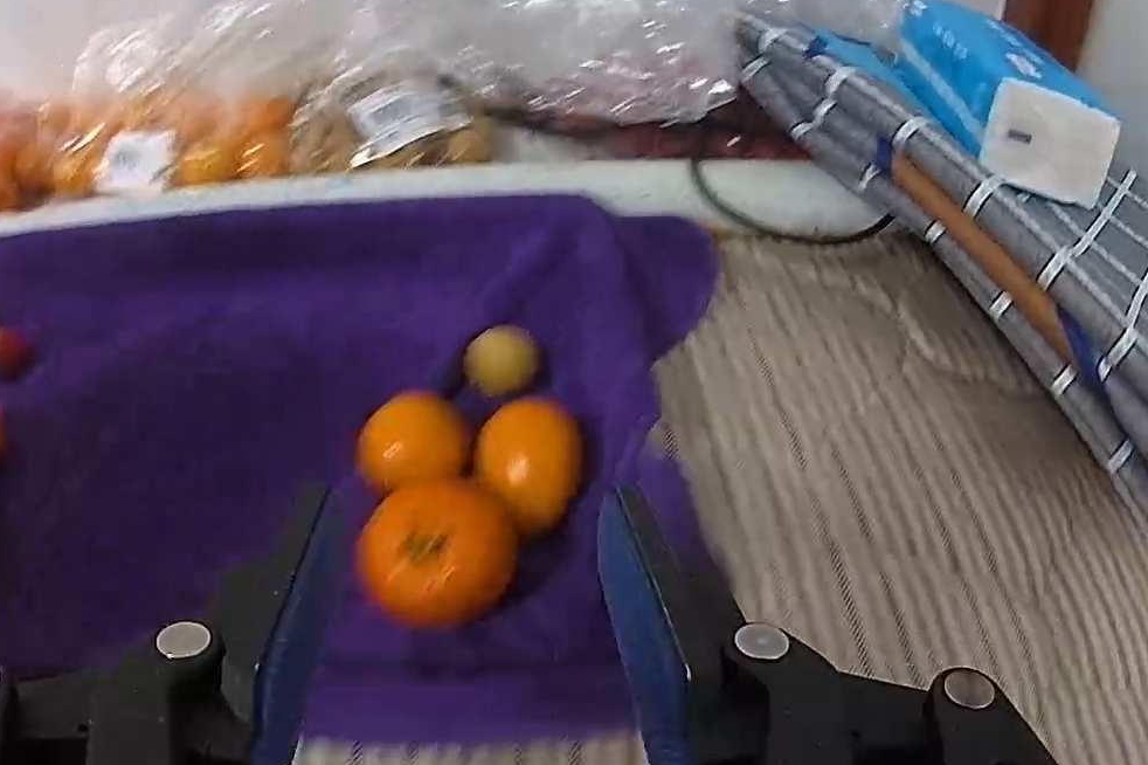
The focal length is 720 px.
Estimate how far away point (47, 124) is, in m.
0.418
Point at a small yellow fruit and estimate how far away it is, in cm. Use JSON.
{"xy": [500, 359], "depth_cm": 25.8}
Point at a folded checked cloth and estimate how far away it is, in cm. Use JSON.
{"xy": [1077, 273], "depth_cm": 20.7}
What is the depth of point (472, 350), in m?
0.264
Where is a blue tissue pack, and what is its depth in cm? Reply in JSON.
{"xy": [1005, 95], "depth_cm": 26.5}
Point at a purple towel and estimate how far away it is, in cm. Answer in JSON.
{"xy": [221, 296], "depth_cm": 31.9}
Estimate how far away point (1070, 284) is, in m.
0.207
